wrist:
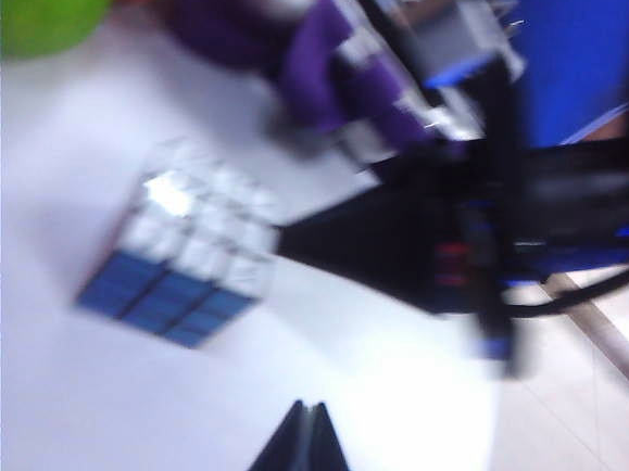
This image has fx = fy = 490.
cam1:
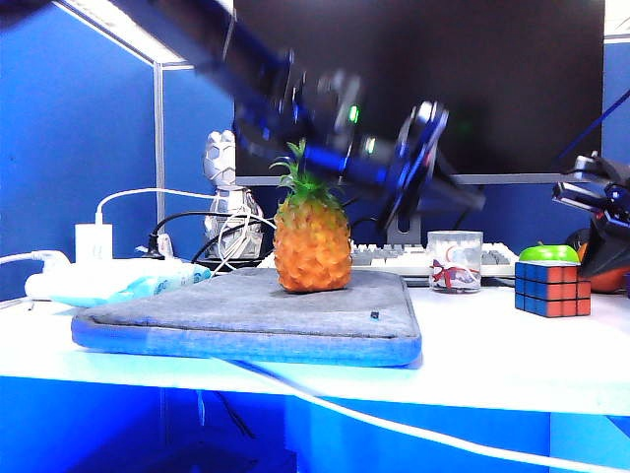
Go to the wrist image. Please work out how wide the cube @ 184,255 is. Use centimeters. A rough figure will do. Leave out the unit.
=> 6
